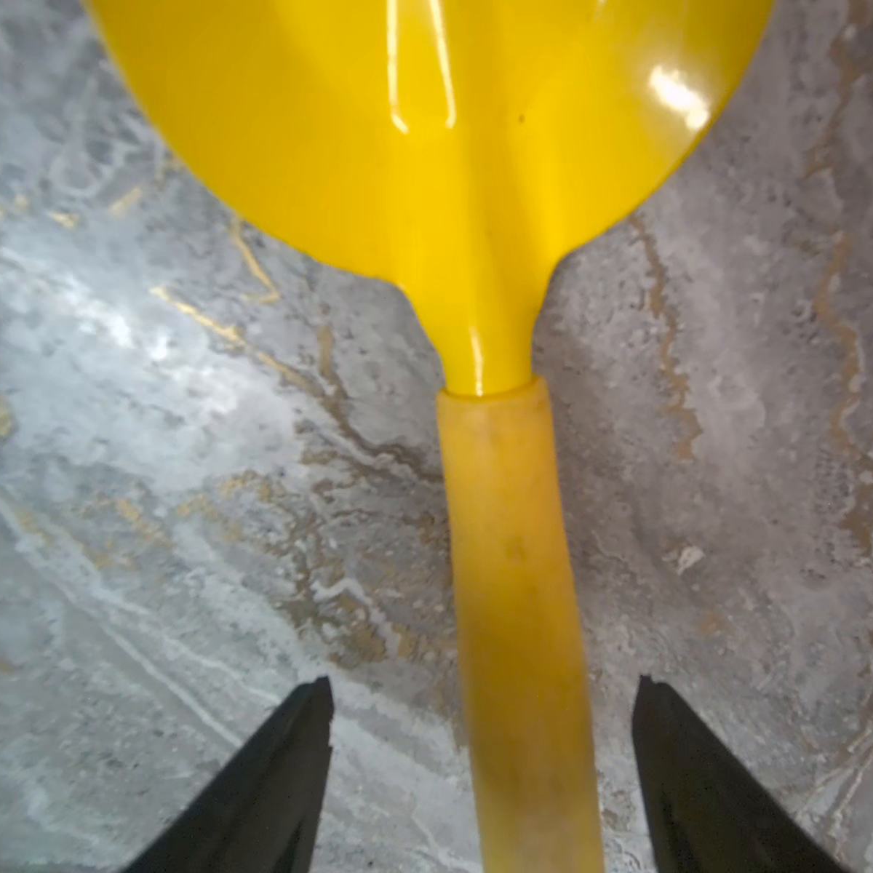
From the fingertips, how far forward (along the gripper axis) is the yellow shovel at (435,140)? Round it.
The gripper's remaining advance to be level with the yellow shovel at (435,140) is 1 centimetre.
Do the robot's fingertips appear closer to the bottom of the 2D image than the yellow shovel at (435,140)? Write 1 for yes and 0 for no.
1.
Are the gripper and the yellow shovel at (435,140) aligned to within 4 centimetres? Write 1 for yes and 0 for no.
0
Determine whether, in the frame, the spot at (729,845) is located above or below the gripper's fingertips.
The spot at (729,845) appears below the gripper's fingertips in the frame.
